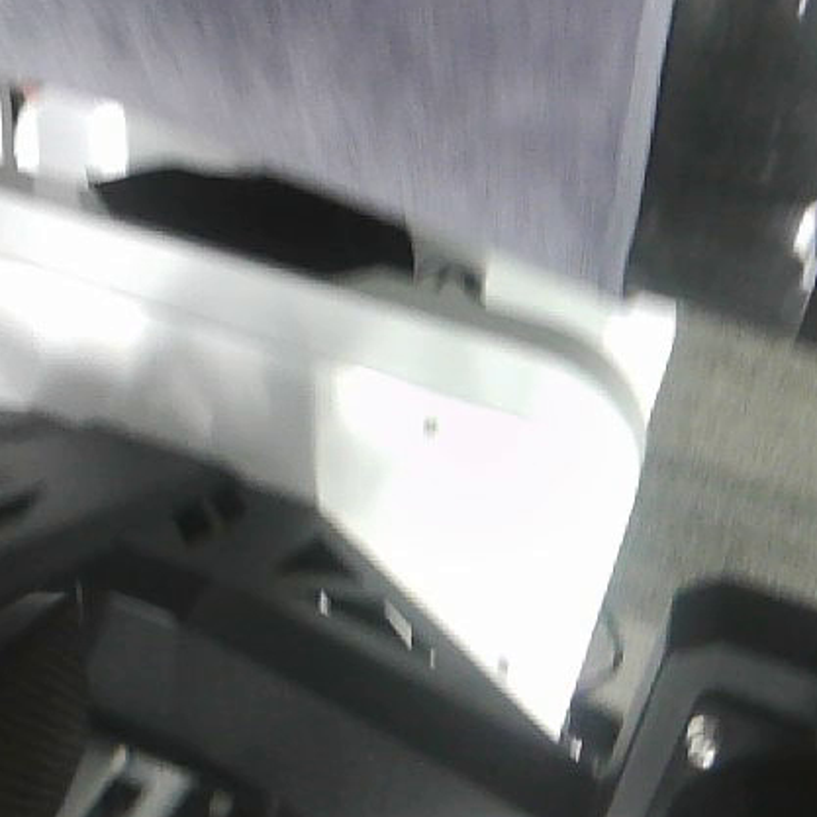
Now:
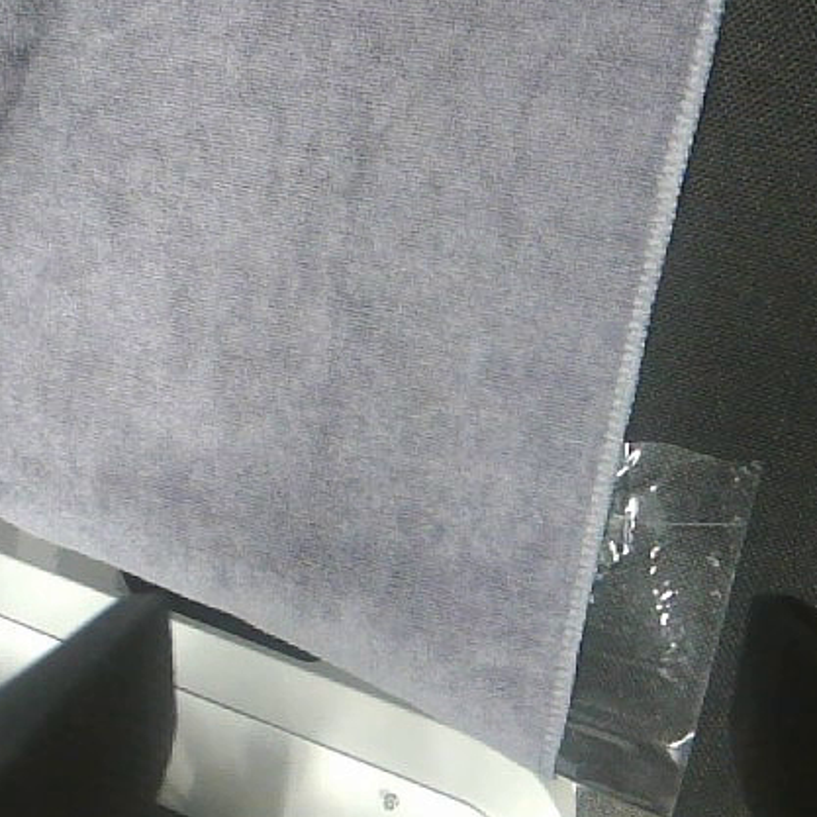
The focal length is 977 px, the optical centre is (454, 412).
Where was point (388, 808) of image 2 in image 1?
[430, 430]
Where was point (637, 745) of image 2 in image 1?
[749, 232]
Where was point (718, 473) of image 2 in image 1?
out of view
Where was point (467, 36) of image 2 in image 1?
out of view
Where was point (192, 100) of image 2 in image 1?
out of view
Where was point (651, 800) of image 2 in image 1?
[769, 307]
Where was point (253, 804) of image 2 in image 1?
[280, 437]
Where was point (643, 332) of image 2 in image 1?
out of view
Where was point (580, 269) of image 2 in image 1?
out of view
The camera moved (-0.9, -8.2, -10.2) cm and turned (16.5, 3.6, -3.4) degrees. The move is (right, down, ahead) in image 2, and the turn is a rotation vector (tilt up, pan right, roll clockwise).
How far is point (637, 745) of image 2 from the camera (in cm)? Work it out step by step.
Match in image 1: (749, 232)
Lens distortion: small
Corrected for the turn = (749, 232) rotated by (-16.5, -3.6, 3.4) degrees = (682, 532)
Disparity in y = 532 - 745 = -213 px
Pixels from centre = 532 - 412 = 120 px
Depth = (focal length * move down - pixels from centre * move ahead) / disparity = (977 * (-8.2) - 120 * (-10.2)) / (-213) = (-8011.4 - (-1224)) / (-213) = -6787.4 / (-213) = 31.9 cm
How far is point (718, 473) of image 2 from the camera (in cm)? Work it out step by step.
Match in image 1: out of view, so can't triangulate
Estimated depth ~ 29.9 cm
